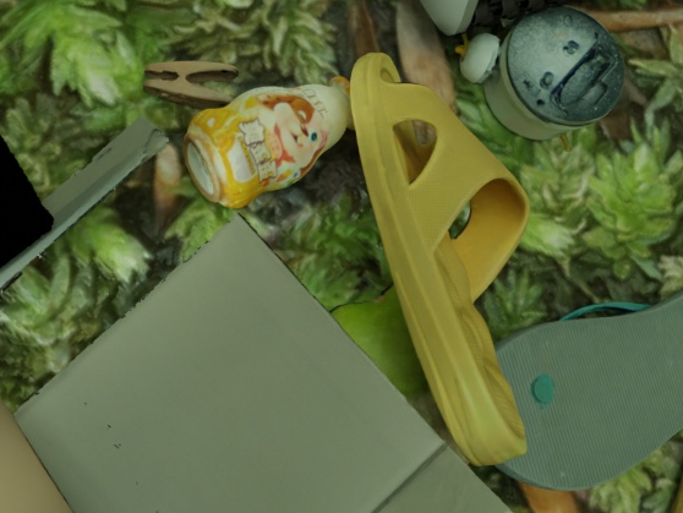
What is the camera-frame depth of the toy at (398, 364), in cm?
66.9
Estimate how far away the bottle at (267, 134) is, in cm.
68.3
